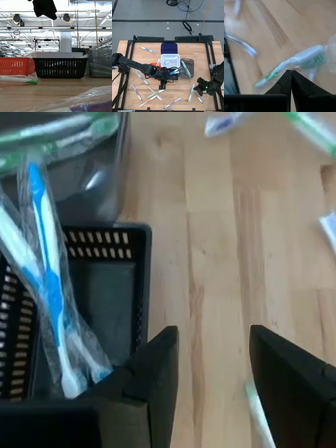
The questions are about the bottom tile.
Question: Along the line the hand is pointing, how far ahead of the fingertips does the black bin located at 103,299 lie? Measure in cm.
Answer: roughly 14.7 centimetres

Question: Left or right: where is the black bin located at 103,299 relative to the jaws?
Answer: left

